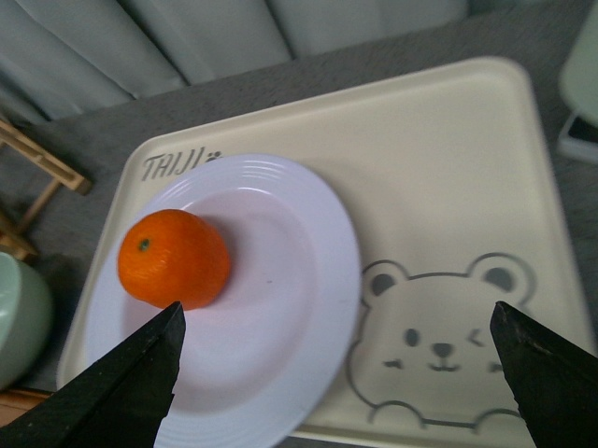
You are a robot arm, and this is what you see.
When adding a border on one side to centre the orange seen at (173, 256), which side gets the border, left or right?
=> Left
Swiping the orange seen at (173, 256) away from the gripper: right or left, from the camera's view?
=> Left
